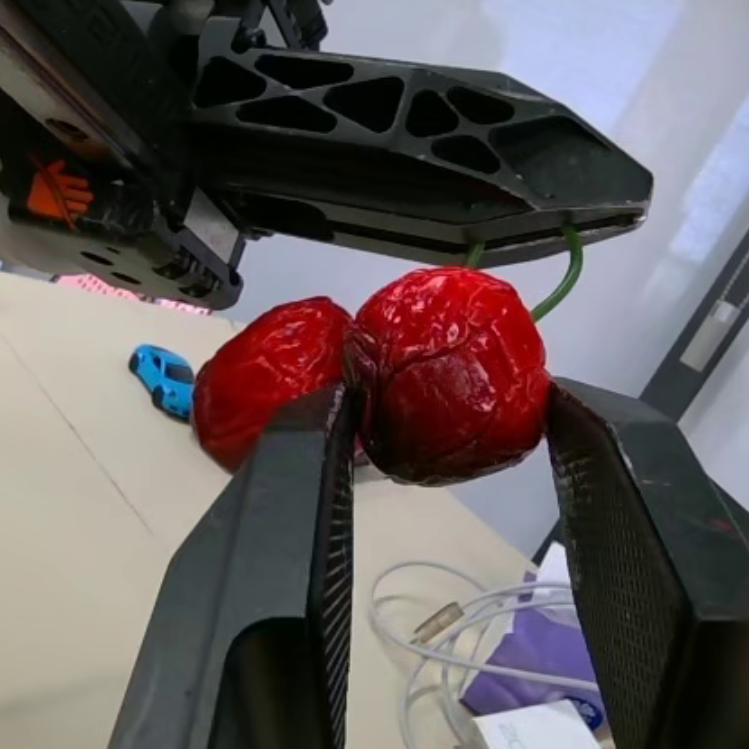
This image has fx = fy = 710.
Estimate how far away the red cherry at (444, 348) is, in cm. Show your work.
True span ~ 3.0 cm
Endpoints: (430, 270), (468, 479)
Span in pixels = sqrt((468 - 430)**2 + (479 - 270)**2) = 212 px
Depth = focal length * true span / span in pixels = 710 * 3.0 / 212 = 10.0 cm
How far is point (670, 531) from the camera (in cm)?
6.2
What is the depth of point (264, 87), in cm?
11.4
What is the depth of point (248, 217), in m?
0.134
